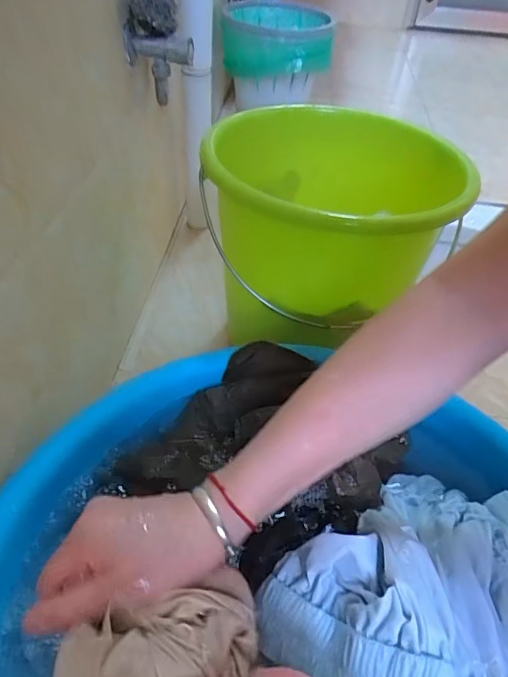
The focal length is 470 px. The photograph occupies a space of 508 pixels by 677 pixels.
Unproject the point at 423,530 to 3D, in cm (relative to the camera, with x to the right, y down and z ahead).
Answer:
(13.3, 15.0, 36.8)

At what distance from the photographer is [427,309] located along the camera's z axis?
29.5cm

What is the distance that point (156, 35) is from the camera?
0.567 meters

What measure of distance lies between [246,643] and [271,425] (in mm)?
125

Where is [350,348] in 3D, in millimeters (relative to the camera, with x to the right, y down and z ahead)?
(65, 7, 316)

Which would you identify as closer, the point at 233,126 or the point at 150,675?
the point at 150,675

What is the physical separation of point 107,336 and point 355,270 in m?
0.306

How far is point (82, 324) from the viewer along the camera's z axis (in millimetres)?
519

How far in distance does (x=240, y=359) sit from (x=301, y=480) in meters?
0.188

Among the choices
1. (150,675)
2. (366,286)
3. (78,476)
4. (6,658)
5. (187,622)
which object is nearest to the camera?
(150,675)

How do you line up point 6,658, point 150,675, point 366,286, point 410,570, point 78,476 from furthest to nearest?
point 366,286 > point 78,476 > point 6,658 > point 410,570 > point 150,675

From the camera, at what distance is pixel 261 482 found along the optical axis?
11.57 inches

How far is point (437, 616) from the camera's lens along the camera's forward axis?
0.262 m

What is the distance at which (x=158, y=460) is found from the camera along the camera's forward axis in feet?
1.391

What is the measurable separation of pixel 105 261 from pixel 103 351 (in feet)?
0.402

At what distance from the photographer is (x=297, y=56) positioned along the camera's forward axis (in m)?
1.032

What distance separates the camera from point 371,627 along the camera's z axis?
0.260m

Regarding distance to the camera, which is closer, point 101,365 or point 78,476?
point 78,476

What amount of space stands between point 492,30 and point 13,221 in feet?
8.111

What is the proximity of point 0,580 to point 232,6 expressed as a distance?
1.236 meters

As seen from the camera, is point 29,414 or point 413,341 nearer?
point 413,341

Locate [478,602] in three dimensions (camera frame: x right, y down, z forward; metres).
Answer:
(0.141, 0.166, 0.295)

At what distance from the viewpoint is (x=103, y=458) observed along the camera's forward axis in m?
0.433
